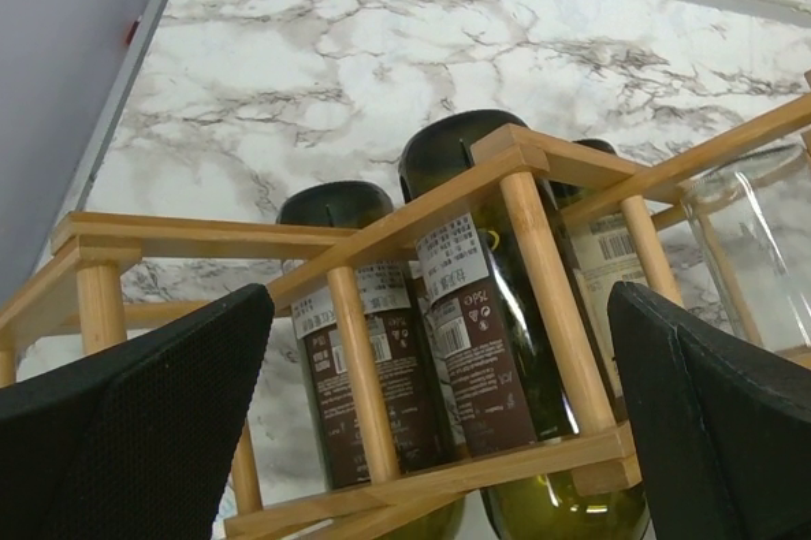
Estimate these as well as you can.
Q1. Say left or right: where is the rack seen at (69, 302) relative to the gripper in the picture?
A1. Left

Q2. As pictured, are the gripper fingers to the left or the right of the labelled bottle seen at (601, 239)?
A2. Left

Q3. Toward the labelled bottle: does the rack seen at (69, 302) go closer to the camera or farther from the camera?
A3. Farther

